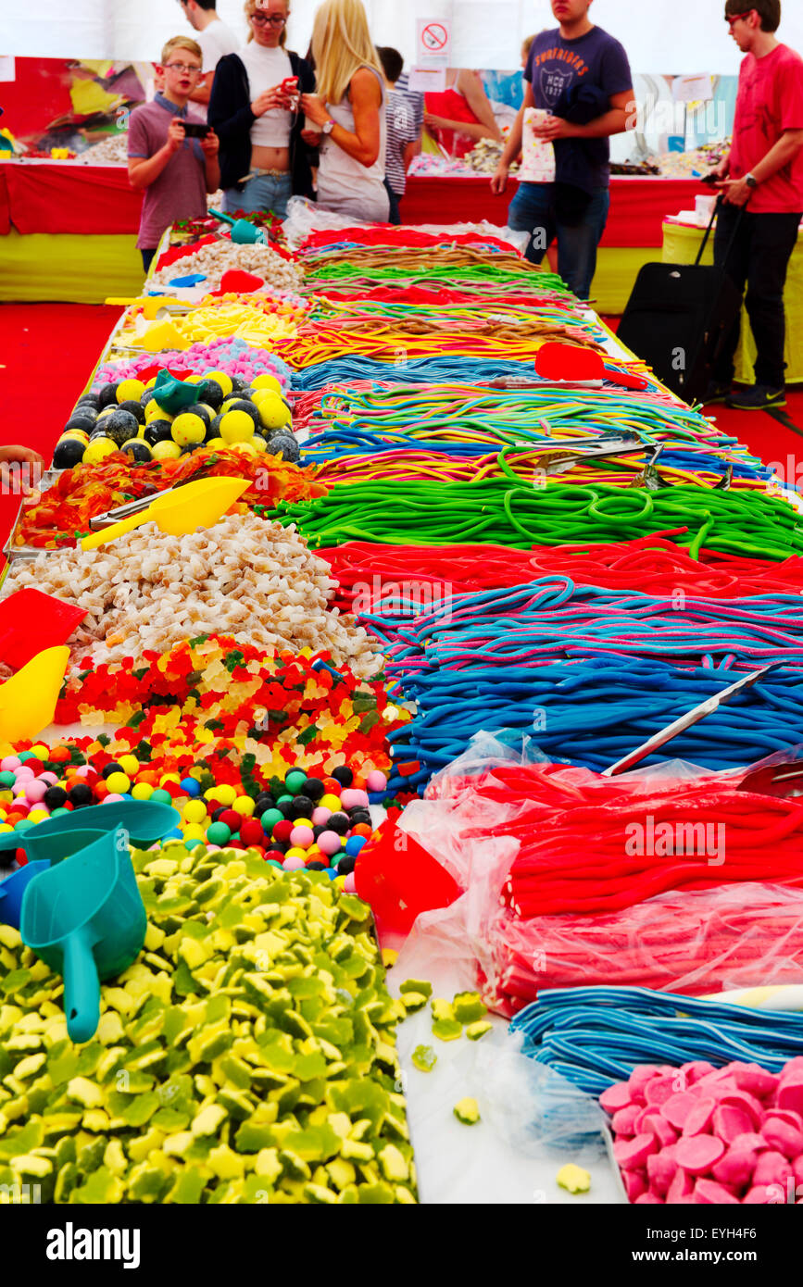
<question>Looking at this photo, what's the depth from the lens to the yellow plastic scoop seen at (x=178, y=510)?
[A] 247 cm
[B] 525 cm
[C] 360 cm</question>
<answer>A</answer>
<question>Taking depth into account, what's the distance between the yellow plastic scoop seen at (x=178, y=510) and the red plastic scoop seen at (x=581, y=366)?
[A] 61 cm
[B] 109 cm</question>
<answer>B</answer>
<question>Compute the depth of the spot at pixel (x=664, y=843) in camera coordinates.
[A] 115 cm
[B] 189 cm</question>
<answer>B</answer>
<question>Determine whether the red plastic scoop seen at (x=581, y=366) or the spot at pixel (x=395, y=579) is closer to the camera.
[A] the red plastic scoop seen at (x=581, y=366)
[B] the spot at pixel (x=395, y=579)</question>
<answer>B</answer>
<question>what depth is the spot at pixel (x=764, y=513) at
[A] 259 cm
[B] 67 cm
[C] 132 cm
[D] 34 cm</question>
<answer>A</answer>
